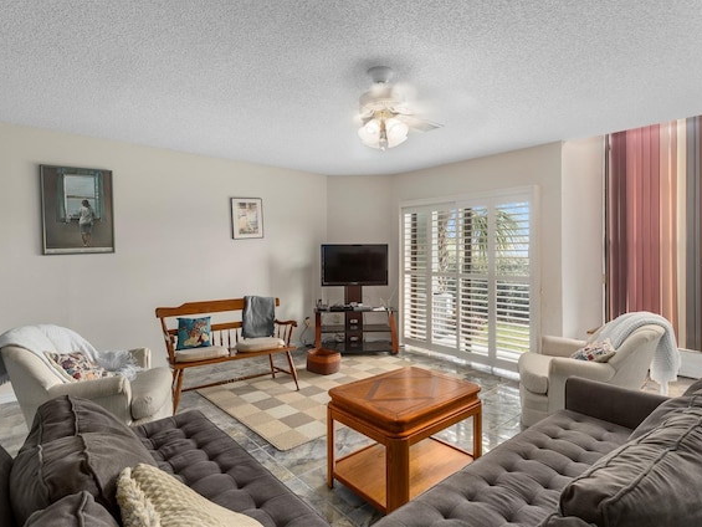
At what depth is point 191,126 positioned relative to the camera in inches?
134

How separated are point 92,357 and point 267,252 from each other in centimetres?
249

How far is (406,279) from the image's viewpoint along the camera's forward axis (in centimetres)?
536

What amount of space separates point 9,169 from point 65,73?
5.23 feet

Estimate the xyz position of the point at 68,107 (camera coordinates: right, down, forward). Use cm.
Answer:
(-214, -118, 296)

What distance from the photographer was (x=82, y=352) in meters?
2.85

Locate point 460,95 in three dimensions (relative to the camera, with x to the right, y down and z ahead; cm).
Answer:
(77, -118, 275)

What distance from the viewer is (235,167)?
4777mm

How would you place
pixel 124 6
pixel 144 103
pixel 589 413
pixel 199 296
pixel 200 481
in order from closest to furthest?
1. pixel 200 481
2. pixel 124 6
3. pixel 589 413
4. pixel 144 103
5. pixel 199 296

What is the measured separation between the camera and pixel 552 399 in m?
2.67

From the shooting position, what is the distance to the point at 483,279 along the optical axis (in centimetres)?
441

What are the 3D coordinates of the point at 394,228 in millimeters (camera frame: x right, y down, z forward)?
(616, -502, 5541)

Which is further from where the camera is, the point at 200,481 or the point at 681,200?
the point at 681,200

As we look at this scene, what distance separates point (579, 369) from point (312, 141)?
9.77 ft

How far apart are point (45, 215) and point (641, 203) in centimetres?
576

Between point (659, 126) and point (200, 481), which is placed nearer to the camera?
point (200, 481)

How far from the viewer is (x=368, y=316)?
18.6 feet

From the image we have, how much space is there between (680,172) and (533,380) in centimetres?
275

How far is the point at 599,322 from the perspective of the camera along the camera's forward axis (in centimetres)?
426

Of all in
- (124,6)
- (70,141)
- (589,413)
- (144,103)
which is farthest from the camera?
(70,141)

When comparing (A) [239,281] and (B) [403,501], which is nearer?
(B) [403,501]

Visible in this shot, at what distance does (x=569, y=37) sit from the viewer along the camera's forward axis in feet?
6.62

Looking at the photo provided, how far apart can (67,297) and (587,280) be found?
204 inches
